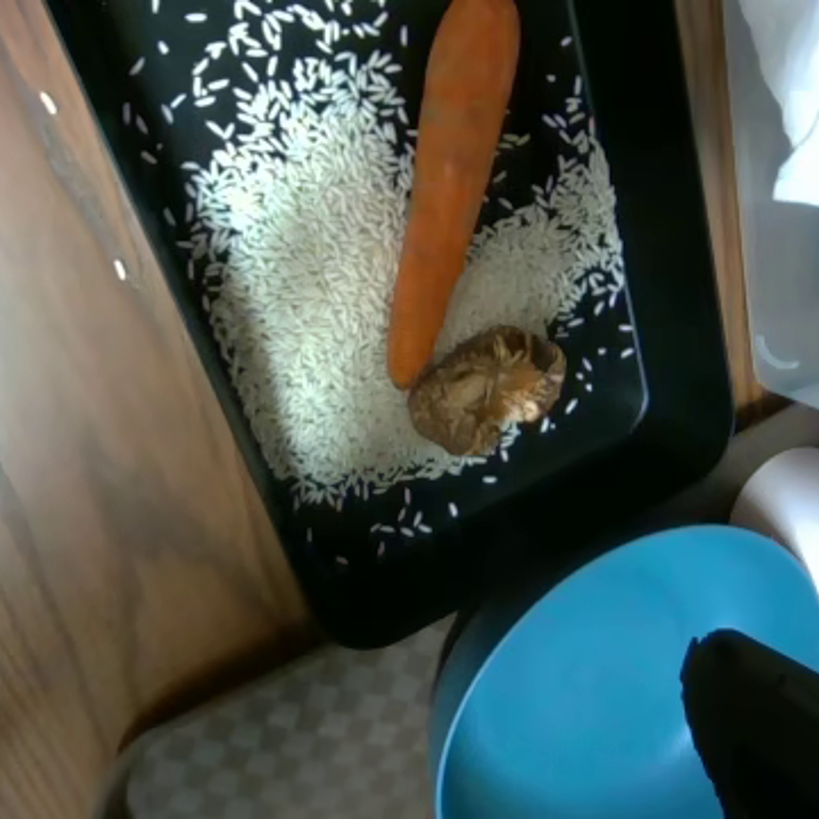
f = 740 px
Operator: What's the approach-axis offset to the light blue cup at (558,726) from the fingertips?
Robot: About 7.6 in.
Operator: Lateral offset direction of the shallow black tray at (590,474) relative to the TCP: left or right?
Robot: Right.
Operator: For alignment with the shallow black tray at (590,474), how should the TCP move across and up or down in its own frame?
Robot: Right: 4.4 in / down: 3.8 in.
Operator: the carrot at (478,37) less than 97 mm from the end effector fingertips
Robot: No.
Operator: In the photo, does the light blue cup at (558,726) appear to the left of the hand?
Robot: No.
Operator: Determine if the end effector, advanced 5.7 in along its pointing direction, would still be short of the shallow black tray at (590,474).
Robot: Yes.
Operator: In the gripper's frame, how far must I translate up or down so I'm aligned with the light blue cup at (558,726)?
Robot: Down: 9.2 in.
